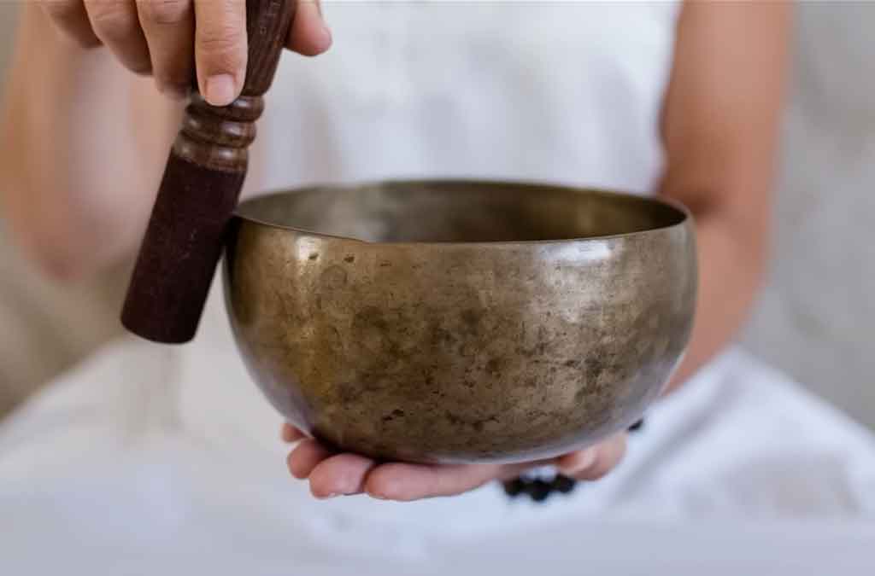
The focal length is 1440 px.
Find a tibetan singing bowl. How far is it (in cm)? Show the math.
Position in the image: (459, 313)
Opposite edges: (227, 310), (690, 317)
Span in pixels = √((690 - 227)² + (317 - 310)²) = 463 px
Real span ≈ 14.6 cm
Depth = focal length · real span / span in pixels = 1440 · 14.6 / 463 = 45.4 cm
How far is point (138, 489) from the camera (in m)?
0.61
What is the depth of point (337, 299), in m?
0.45
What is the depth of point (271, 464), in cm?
65.1
